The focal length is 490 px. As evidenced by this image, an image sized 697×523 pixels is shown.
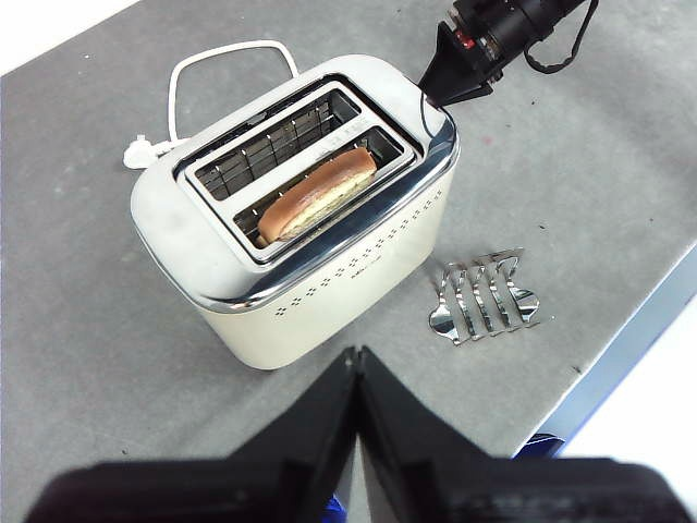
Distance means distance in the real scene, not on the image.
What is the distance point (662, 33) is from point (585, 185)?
308 mm

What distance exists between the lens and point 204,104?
643mm

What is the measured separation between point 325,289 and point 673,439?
36.8 centimetres

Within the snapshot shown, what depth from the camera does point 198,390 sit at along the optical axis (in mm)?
484

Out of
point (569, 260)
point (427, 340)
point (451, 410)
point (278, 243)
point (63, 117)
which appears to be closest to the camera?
point (278, 243)

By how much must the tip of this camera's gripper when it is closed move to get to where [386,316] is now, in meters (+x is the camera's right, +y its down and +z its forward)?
(0.031, 0.030, 0.384)

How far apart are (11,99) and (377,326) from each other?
57.5cm

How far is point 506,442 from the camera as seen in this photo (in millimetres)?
460

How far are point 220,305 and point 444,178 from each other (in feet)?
0.648

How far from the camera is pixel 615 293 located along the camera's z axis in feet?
1.724

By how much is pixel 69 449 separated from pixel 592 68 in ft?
2.495

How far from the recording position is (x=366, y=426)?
10.4cm

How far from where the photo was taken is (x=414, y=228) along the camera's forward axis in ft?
1.389

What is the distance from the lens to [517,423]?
467 mm

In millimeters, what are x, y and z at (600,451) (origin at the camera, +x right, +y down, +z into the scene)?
(229, 178, 468)

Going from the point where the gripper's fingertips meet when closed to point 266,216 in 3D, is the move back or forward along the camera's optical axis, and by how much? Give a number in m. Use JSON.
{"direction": "forward", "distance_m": 0.219}

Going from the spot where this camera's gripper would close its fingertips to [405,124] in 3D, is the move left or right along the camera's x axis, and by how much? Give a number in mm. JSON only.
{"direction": "right", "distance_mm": 39}

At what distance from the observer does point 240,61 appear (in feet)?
2.218

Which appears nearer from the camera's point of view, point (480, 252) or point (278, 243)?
point (278, 243)

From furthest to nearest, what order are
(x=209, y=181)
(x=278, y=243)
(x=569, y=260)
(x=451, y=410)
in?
(x=569, y=260), (x=451, y=410), (x=209, y=181), (x=278, y=243)

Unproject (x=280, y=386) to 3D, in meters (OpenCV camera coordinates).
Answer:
(-0.075, 0.122, 0.485)

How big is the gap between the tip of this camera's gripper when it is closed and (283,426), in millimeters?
46

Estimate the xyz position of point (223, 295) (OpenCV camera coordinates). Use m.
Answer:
(-0.089, 0.022, 0.331)

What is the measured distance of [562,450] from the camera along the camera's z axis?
468 millimetres

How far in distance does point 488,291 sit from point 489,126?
229 mm

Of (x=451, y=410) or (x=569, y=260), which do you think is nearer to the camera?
(x=451, y=410)
